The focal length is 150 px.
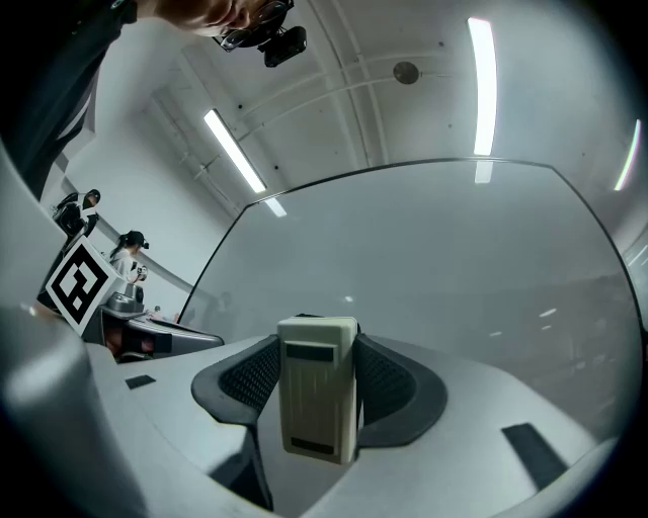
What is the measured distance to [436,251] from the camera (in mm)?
198

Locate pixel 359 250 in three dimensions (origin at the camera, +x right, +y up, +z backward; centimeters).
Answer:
(6.2, 1.3, -25.7)

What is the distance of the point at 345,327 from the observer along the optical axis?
8.7cm

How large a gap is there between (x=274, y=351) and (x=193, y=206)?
2.880m

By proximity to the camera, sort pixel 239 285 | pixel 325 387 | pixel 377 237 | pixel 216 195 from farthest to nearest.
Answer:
pixel 216 195
pixel 239 285
pixel 377 237
pixel 325 387

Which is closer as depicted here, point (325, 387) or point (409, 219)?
point (325, 387)

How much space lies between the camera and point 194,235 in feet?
6.603

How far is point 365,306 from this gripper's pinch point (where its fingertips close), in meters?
0.116

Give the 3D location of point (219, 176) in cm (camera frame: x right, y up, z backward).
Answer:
(-160.7, 125.5, -192.2)

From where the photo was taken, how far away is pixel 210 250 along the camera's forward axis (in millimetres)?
2281

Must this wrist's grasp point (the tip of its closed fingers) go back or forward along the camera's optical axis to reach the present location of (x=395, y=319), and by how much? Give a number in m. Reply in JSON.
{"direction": "forward", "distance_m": 0.070}

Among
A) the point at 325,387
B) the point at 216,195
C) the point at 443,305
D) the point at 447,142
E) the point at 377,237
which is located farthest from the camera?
the point at 216,195

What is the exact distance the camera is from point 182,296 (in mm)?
1884

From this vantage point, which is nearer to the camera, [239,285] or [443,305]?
[443,305]

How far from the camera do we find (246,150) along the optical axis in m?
1.711

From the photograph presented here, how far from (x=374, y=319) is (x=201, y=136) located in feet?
8.939

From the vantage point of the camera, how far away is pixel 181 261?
1.837 metres

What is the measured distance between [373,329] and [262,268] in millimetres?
263

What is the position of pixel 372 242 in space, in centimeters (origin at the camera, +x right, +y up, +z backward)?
(8.3, 2.7, -25.5)

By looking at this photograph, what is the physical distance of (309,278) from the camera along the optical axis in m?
0.267

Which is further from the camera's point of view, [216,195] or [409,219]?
[216,195]

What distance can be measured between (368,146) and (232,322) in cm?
209.4

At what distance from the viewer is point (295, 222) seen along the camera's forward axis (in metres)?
0.385

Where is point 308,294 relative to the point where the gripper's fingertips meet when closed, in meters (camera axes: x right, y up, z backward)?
(-0.019, -0.008, -0.143)

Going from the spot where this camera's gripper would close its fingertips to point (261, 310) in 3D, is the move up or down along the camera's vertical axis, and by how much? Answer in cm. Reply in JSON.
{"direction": "down", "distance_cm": 4.6}

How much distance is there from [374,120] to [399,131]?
39.2 centimetres

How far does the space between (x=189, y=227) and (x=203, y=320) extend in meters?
2.467
